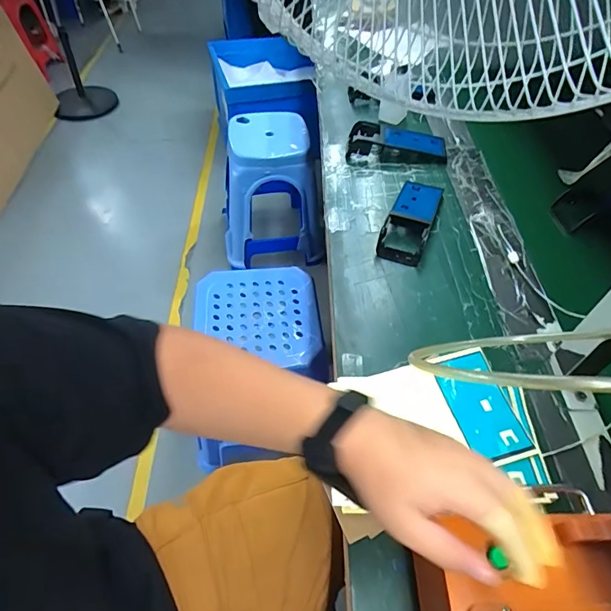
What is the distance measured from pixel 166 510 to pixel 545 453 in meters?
0.468

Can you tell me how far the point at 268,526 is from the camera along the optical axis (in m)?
0.524

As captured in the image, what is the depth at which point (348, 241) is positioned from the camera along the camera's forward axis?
2.434 feet

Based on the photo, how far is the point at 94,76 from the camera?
207.5 centimetres

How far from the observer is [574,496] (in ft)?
1.401

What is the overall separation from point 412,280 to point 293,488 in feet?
1.194

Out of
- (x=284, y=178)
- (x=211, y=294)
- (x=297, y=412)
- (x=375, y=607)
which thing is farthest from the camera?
(x=284, y=178)

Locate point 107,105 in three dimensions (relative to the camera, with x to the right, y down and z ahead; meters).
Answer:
(-0.993, -1.004, 2.131)

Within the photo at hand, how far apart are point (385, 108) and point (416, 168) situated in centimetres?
20.6

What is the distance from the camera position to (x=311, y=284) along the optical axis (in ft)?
3.217

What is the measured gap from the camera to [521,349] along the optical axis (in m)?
0.608

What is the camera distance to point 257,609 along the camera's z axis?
0.478 metres

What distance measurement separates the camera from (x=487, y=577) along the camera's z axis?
0.278 meters

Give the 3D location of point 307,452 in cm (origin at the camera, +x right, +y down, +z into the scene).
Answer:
(0.2, 11.5, 33.2)

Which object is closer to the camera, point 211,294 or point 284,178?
point 211,294

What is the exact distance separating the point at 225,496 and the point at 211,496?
1.9 centimetres

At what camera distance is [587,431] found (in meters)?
0.541

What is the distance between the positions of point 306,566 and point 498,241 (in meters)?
0.594

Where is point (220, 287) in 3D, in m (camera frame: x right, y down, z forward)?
(-0.196, -0.041, 0.976)

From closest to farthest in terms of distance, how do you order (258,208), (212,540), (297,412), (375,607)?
1. (297,412)
2. (375,607)
3. (212,540)
4. (258,208)

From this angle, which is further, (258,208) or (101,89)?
(101,89)

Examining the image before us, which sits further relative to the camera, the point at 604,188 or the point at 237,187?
the point at 237,187

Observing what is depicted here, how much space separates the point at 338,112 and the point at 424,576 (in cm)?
95.1
